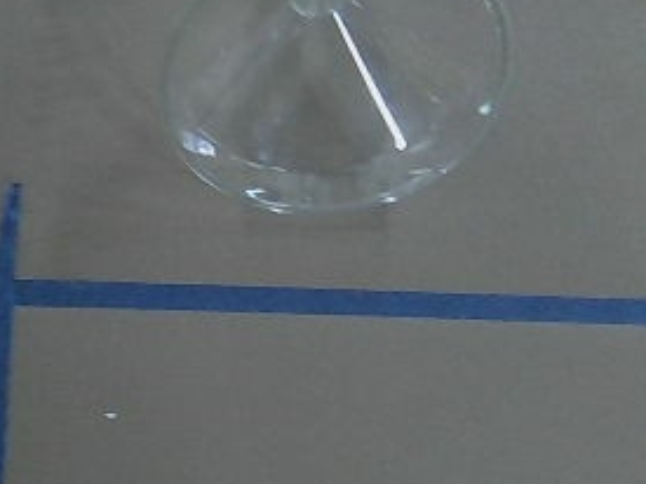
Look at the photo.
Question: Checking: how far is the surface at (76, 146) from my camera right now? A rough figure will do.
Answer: about 39 centimetres

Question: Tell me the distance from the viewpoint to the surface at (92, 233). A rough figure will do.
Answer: about 39 centimetres

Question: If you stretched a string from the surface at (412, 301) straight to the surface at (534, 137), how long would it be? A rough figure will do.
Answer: about 8 centimetres

